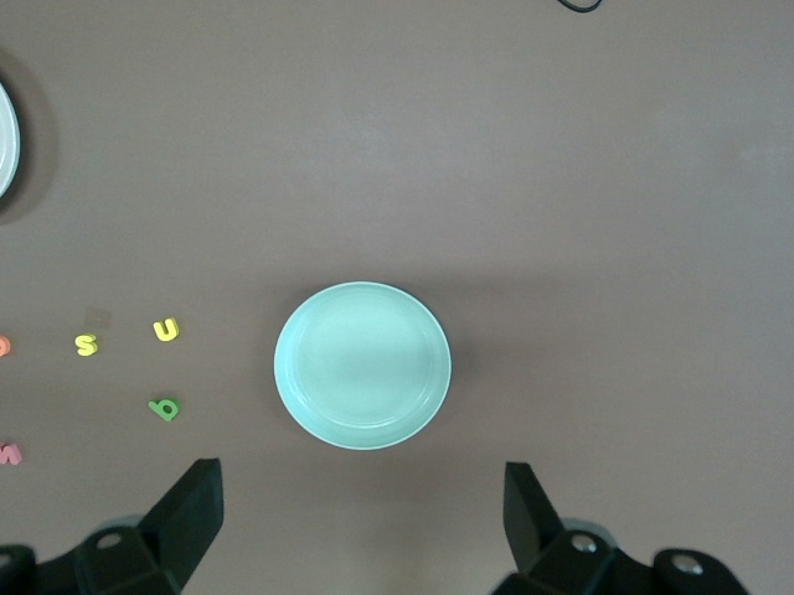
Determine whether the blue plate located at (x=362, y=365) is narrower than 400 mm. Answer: Yes
